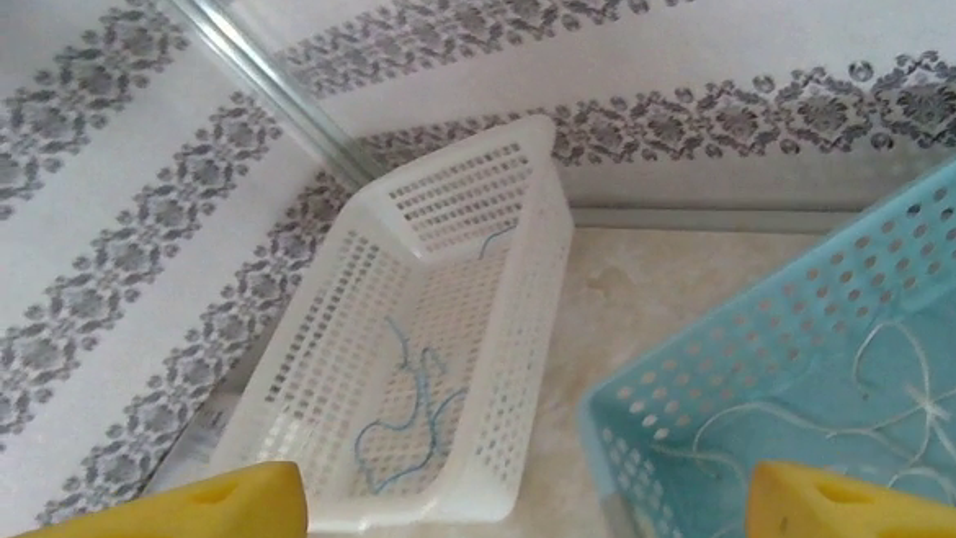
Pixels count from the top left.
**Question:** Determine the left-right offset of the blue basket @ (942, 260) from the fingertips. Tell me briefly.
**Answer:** Estimate: 0.232 m to the right.

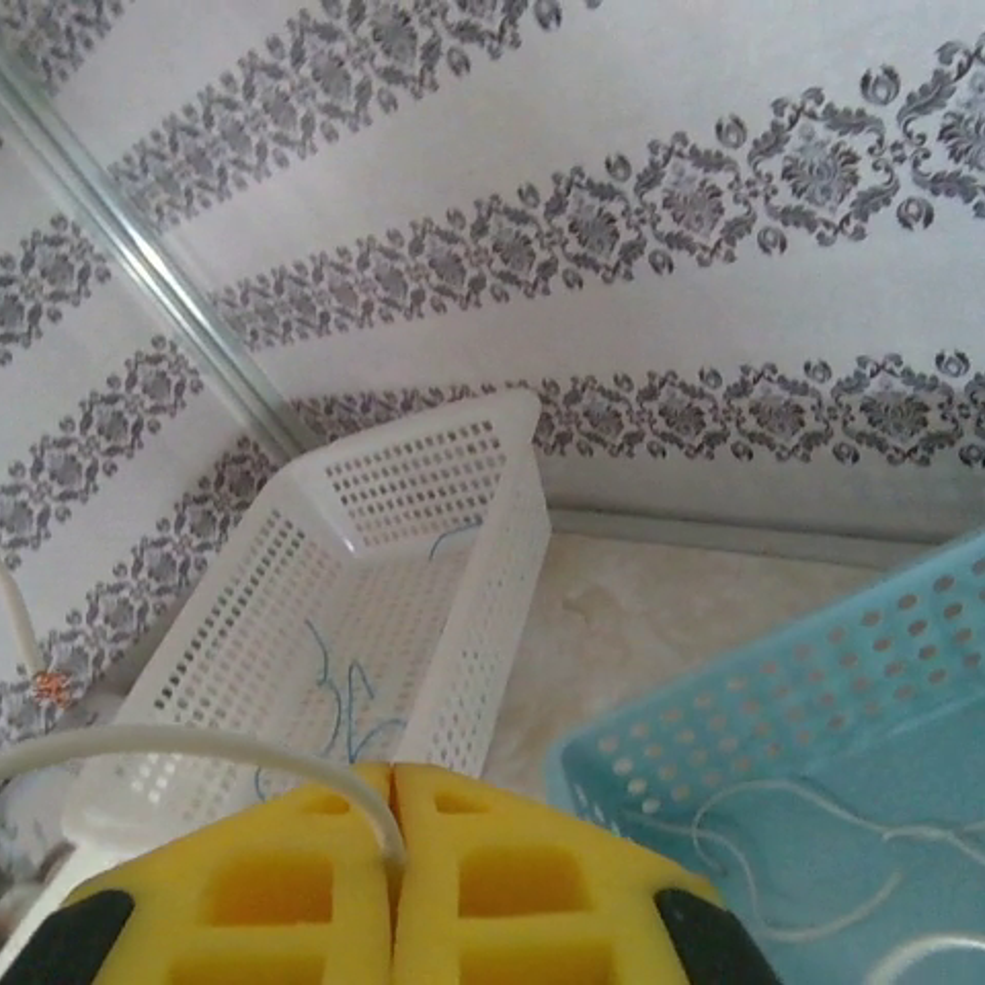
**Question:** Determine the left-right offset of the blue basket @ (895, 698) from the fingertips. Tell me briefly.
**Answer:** Estimate: 0.223 m to the right.

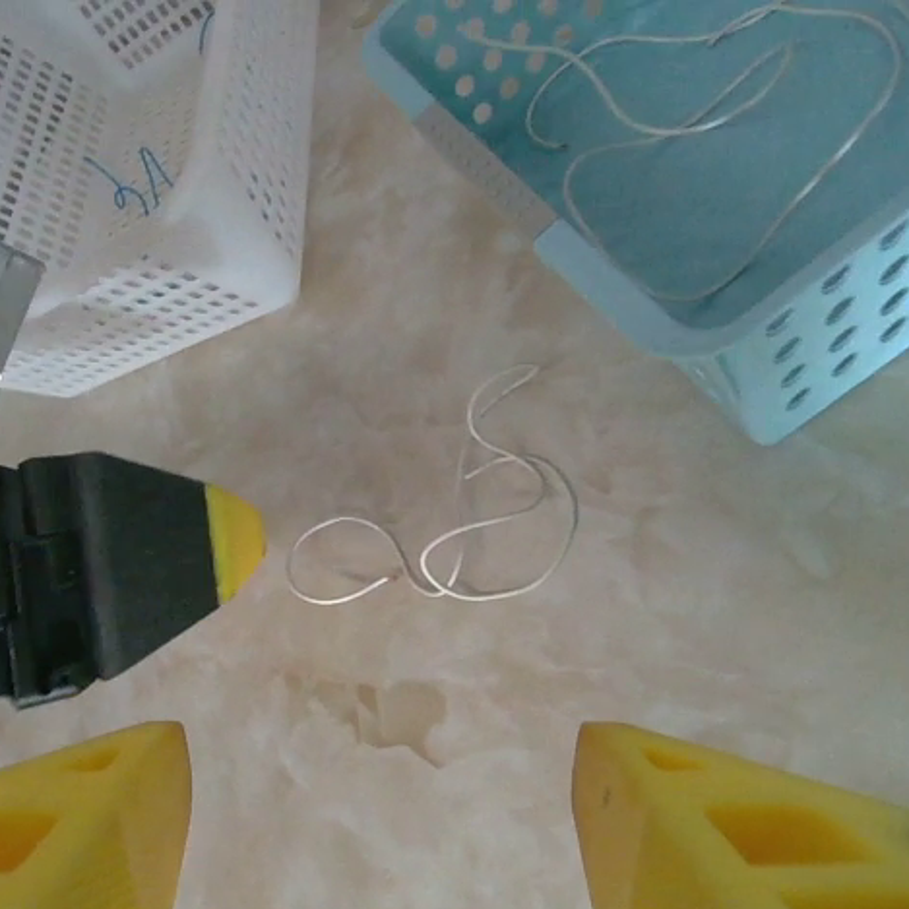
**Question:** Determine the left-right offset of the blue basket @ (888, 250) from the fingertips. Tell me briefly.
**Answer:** Estimate: 0.117 m to the right.

